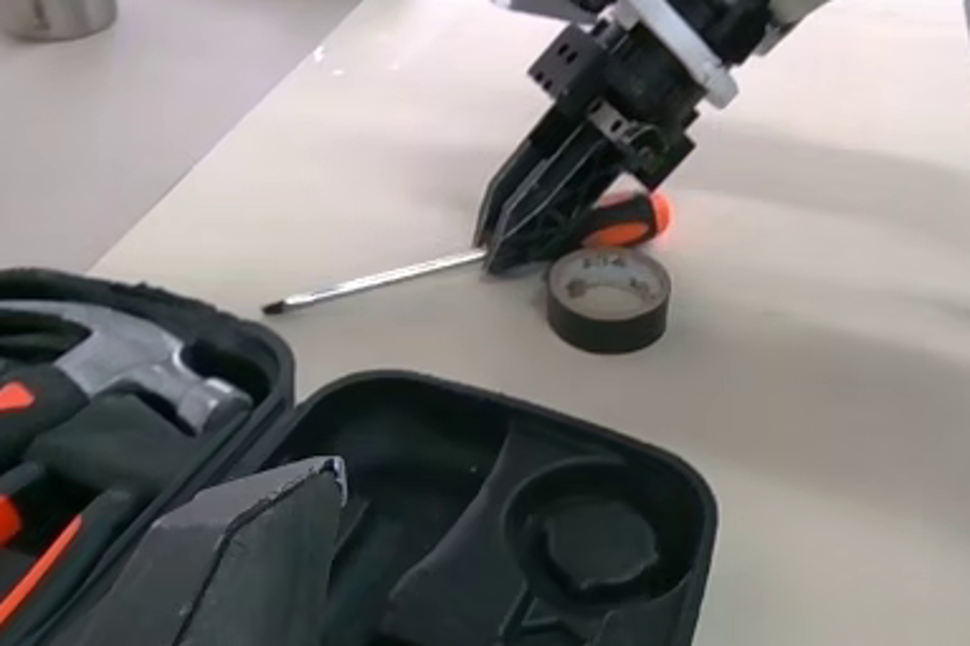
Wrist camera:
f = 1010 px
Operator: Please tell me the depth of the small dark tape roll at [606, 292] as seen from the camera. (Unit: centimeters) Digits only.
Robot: 41.0
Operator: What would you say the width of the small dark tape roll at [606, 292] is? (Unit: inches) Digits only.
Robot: 1.9
